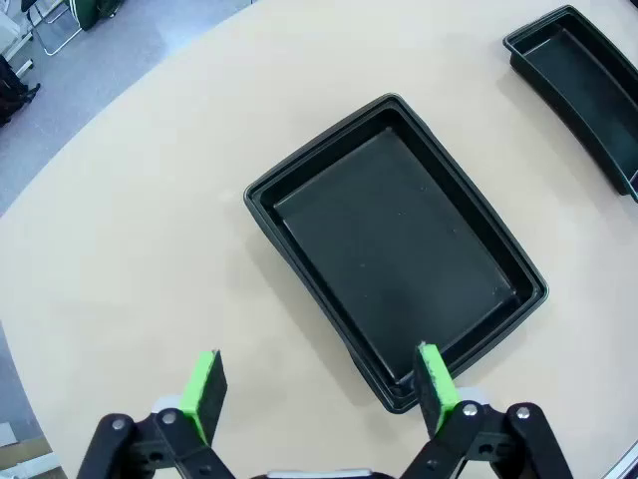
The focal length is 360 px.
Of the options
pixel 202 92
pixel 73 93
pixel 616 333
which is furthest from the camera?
pixel 73 93

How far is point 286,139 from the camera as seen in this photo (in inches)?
11.33

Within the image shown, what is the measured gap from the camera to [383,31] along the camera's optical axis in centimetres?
29.8

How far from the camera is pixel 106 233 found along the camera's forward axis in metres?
0.294

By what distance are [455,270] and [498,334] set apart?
0.193 ft

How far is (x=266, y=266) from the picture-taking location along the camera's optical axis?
27.1 centimetres

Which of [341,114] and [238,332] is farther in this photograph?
[341,114]

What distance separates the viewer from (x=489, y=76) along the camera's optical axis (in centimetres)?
27.9

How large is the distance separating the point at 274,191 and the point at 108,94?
1594 mm

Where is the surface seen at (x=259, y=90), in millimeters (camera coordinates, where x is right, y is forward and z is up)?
(-54, 300, 138)

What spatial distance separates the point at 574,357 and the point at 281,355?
0.236 m

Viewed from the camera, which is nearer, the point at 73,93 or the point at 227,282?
the point at 227,282

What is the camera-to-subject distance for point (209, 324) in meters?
0.267

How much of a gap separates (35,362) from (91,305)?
0.113m

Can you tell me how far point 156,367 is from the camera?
265 millimetres

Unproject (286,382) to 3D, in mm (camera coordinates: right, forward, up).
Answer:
(-24, 253, -102)

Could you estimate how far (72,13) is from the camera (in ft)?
5.057

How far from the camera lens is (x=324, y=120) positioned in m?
0.287

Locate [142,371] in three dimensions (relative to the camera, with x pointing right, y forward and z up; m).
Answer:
(-0.150, 0.266, -0.108)

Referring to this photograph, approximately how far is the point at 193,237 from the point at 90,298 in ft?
0.405

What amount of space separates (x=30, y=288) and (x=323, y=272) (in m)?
0.317

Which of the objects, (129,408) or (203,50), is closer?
(129,408)

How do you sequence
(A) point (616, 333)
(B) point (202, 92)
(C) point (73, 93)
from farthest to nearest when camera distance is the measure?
1. (C) point (73, 93)
2. (B) point (202, 92)
3. (A) point (616, 333)
